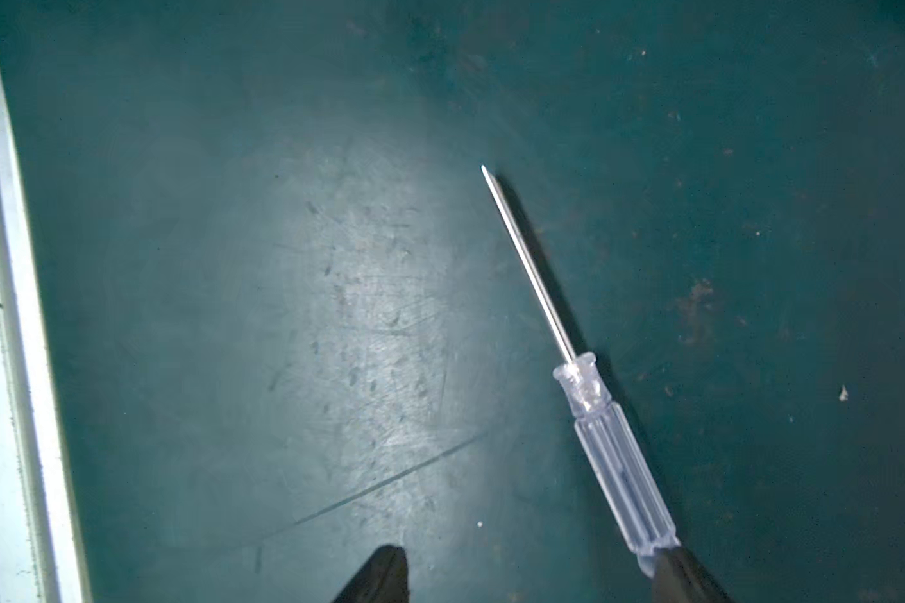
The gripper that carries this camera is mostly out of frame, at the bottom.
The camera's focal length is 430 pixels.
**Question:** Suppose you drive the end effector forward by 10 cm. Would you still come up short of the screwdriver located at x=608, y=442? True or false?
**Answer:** false

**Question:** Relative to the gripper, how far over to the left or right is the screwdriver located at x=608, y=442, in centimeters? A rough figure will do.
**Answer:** 3 cm to the right

